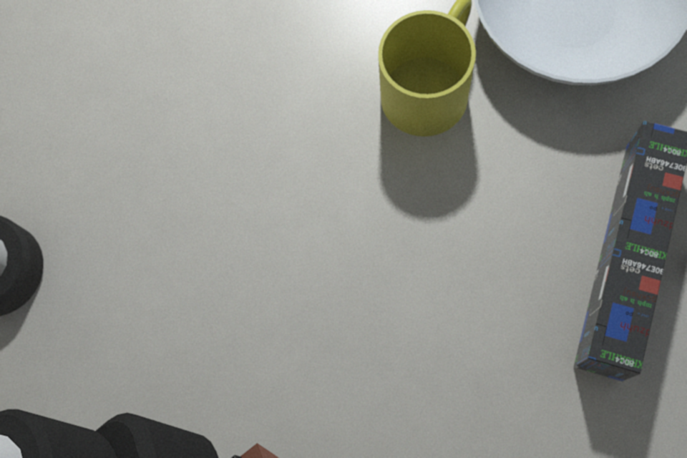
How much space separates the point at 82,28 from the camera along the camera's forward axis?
30.16 inches

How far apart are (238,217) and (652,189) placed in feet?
1.07

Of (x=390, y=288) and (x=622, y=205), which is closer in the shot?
(x=622, y=205)

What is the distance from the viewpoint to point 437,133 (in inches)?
28.07

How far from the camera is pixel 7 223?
0.68m

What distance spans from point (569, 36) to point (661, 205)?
18.2 cm

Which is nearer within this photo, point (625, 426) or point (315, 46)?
point (625, 426)

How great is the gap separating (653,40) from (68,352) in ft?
1.78

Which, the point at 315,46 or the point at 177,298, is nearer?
the point at 177,298

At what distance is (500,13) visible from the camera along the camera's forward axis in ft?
2.39

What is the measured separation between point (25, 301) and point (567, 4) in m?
0.52

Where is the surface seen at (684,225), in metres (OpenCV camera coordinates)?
(0.273, -0.003, 0.680)

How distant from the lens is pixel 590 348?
60.7 cm

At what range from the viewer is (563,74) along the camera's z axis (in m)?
0.70

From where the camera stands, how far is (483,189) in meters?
0.70

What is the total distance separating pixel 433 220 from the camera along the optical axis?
69.6 centimetres

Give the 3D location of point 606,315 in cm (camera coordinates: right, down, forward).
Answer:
(18.9, 6.3, 61.1)

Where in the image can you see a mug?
(426, 69)
